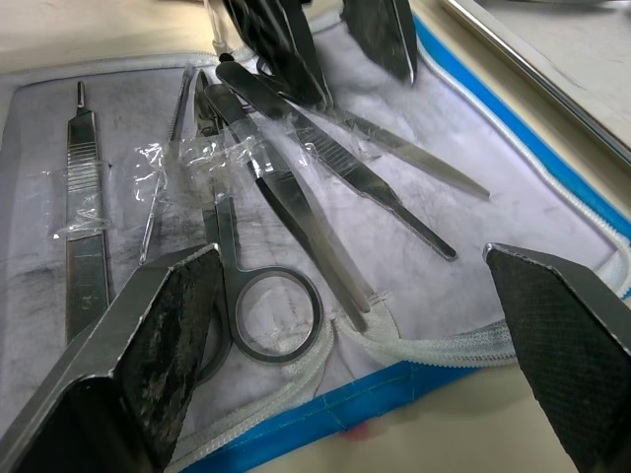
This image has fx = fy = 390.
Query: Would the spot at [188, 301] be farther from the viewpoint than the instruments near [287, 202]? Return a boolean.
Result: false
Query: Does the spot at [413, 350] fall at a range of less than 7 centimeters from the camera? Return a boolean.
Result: false
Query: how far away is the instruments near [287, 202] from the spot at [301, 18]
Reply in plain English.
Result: The 3D distance between the spot at [301, 18] and the instruments near [287, 202] comes to 69 millimeters.
